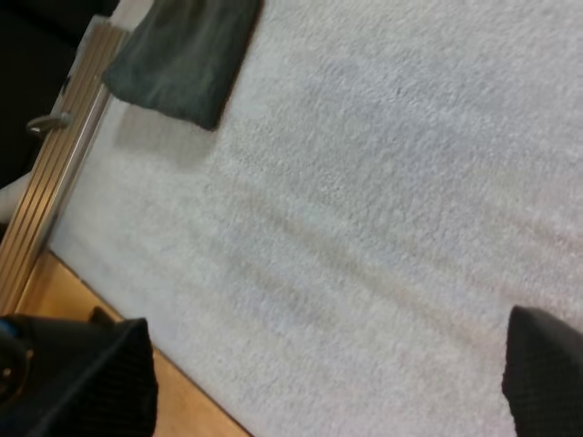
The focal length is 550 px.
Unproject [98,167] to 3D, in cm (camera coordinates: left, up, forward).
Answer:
(22.0, 6.6, 61.6)

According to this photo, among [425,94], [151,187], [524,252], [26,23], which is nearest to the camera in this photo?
[524,252]

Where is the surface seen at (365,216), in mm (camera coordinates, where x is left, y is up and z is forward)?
(-48, 8, 392)

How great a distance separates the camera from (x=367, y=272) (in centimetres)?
38.1

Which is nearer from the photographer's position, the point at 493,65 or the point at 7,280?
the point at 493,65

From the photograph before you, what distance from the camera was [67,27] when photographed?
1081mm

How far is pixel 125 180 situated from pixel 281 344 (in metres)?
0.274

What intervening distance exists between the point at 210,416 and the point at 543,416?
0.377 metres

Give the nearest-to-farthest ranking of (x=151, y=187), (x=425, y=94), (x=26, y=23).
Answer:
(x=425, y=94), (x=151, y=187), (x=26, y=23)

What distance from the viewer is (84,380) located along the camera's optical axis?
8.1 centimetres

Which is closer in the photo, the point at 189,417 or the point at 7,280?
the point at 189,417

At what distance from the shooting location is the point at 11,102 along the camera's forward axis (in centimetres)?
107.7

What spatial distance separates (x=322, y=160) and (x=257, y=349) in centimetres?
15.3

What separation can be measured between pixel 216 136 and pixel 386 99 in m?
0.174

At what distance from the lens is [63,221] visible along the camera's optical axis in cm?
63.7

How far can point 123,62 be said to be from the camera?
0.575m

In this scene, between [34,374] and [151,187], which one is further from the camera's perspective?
[151,187]

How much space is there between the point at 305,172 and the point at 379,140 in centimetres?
6.6

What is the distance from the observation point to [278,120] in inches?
18.36

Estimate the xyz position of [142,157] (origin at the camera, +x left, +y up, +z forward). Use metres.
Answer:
(0.160, 0.071, 0.571)

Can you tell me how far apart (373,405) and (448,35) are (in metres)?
0.255

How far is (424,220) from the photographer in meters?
0.364

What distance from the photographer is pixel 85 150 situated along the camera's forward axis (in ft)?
2.100
